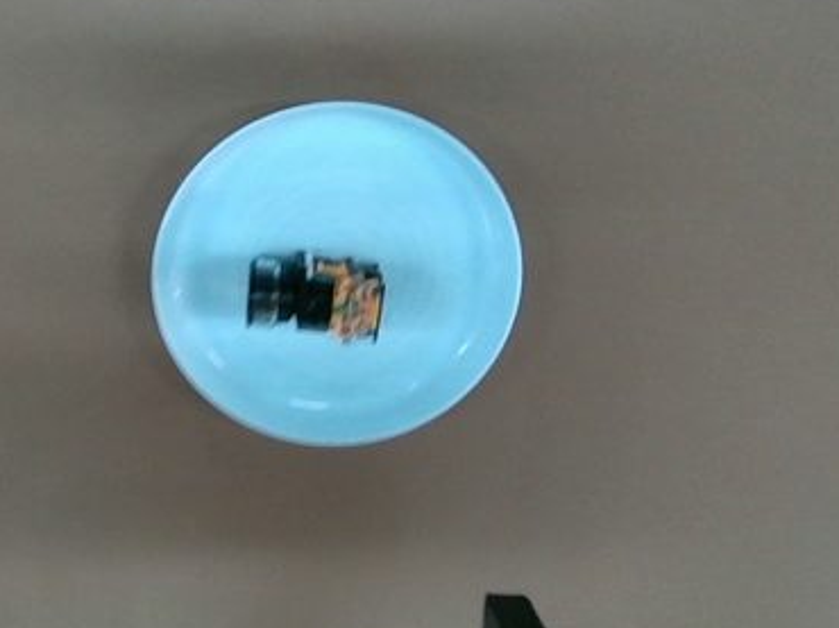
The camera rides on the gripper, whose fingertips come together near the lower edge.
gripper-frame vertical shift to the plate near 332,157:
up 0.10 m
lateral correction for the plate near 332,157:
right
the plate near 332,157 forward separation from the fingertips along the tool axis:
0.28 m
